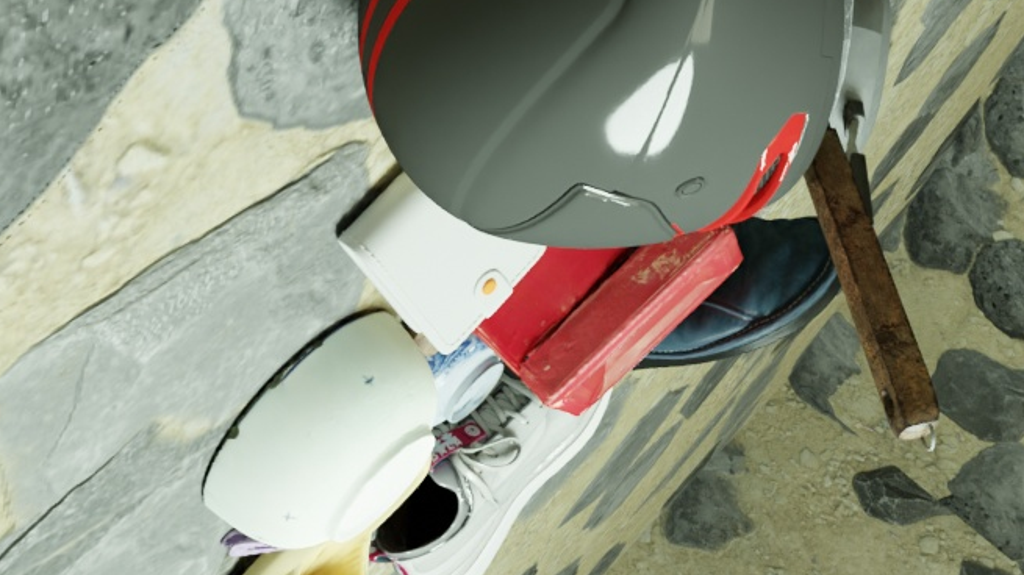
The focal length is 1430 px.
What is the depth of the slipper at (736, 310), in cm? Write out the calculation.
Edges: (639, 362), (840, 286)
Real size across the view ≈ 14.7 cm
Size in the image = √((840 − 639)² + (362 − 286)²) = 215 px
Depth = focal length × real size / size in the image = 1430 × 14.7 / 215 = 97.8 cm
